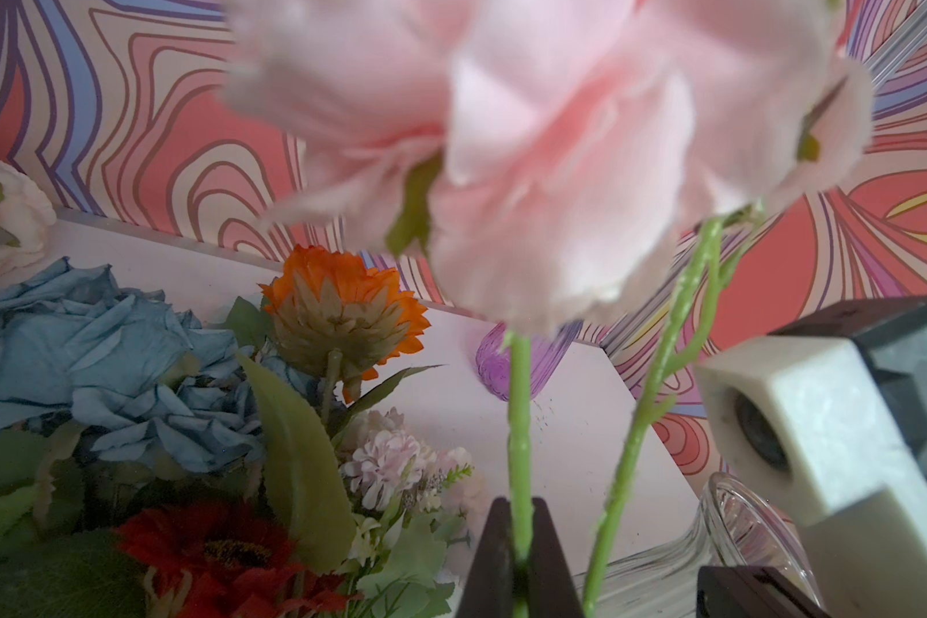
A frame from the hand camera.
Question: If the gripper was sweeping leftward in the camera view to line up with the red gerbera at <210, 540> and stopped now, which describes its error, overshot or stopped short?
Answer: stopped short

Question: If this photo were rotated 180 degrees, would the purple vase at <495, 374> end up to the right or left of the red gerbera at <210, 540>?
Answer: left

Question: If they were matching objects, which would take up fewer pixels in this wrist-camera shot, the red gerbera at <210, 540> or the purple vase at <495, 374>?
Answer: the purple vase

